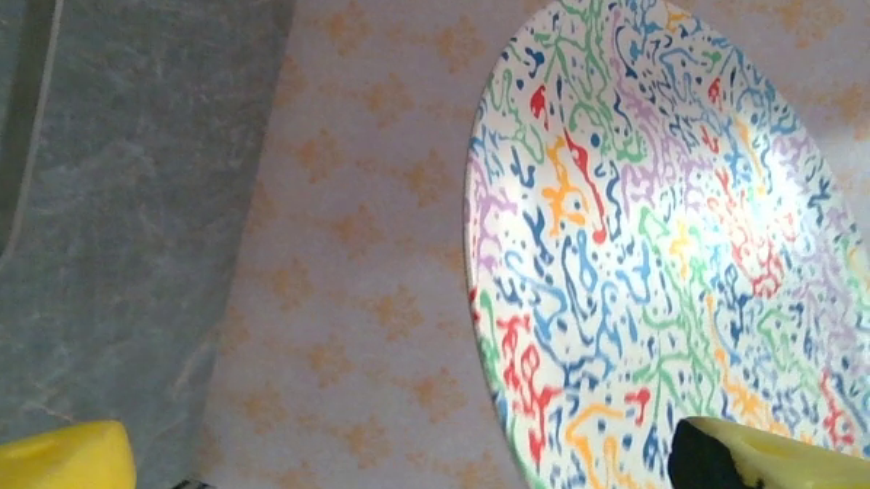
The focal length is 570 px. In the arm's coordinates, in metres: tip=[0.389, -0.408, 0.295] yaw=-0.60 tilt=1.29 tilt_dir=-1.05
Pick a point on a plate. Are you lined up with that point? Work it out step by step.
Plate: at (668, 258)
Where the gripper would land if it went straight down: left of the image
Gap right in the image ~ 0.121 m
Gap up in the image ~ -0.077 m
Image right, in the arm's axes = (cos(yaw), sin(yaw)) = (cos(-0.60), sin(-0.60)) = (0.825, -0.565)
Image up, in the arm's axes = (-sin(yaw), cos(yaw)) = (0.565, 0.825)
Move = gap right * image right + gap up * image up = 0.121 * (0.825, -0.565) + (-0.077) * (0.565, 0.825) = (0.056, -0.132) m
Target = tip + move = (0.389, -0.408) + (0.056, -0.132) = (0.445, -0.540) m
Length of the move = sqrt(0.056**2 + (-0.132)**2) = 0.143 m
Lined up (within 0.02 m)? 0.143 >= 0.02, so no
